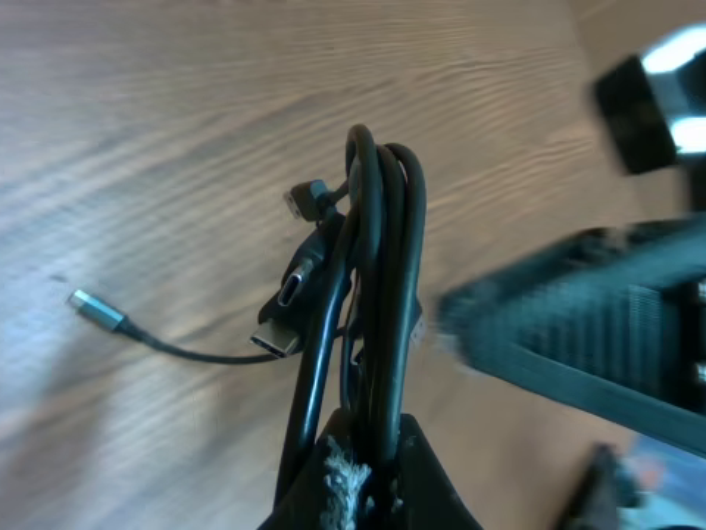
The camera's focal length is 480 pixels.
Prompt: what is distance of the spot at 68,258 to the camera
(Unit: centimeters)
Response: around 27.2 centimetres

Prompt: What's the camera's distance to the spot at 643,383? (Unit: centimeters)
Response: around 13.1 centimetres

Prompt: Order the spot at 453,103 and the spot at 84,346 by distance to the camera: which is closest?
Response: the spot at 84,346

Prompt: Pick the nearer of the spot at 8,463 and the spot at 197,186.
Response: the spot at 8,463

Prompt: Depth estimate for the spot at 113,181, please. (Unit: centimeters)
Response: around 29.4 centimetres

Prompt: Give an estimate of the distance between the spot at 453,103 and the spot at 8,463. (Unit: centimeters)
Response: around 48.0 centimetres

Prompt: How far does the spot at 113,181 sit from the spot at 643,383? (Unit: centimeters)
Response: around 29.1 centimetres

